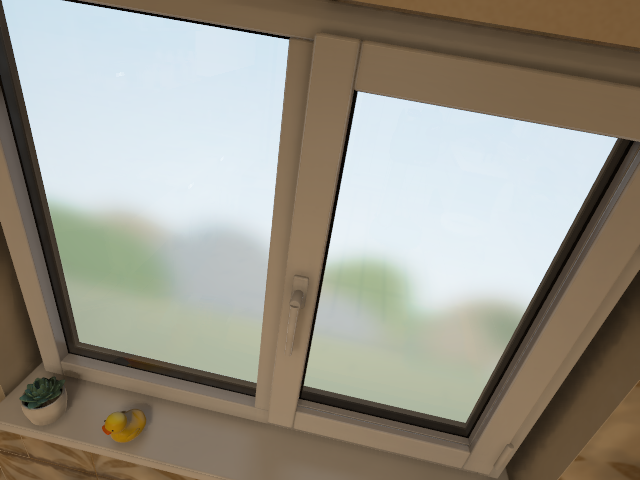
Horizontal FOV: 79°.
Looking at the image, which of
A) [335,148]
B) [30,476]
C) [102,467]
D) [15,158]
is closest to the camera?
[335,148]

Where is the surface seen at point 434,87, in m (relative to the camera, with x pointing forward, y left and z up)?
(0.507, -0.151, 0.201)

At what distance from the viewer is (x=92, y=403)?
0.920 meters

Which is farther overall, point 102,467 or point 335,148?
point 102,467

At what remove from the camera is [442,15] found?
418mm

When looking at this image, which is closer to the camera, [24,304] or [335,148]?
[335,148]

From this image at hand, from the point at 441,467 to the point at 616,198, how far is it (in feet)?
2.332

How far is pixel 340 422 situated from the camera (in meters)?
0.862

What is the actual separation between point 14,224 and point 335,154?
2.167ft

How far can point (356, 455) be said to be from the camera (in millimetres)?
904

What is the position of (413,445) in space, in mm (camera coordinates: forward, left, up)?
(858, -208, -458)

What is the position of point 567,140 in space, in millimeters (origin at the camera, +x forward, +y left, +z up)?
(597, -384, 154)

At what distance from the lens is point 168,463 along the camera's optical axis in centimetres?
82.9

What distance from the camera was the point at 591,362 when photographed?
0.716 m

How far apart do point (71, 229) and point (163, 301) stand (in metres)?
0.248

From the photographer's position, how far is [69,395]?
929mm

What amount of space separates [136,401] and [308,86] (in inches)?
33.45

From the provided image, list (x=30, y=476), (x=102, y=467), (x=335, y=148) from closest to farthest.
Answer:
1. (x=335, y=148)
2. (x=102, y=467)
3. (x=30, y=476)

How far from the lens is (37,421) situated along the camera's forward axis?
84.1 cm

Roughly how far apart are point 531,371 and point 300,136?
0.591 metres

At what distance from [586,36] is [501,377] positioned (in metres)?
0.618

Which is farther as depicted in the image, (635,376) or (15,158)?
(15,158)

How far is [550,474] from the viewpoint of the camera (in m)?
0.767
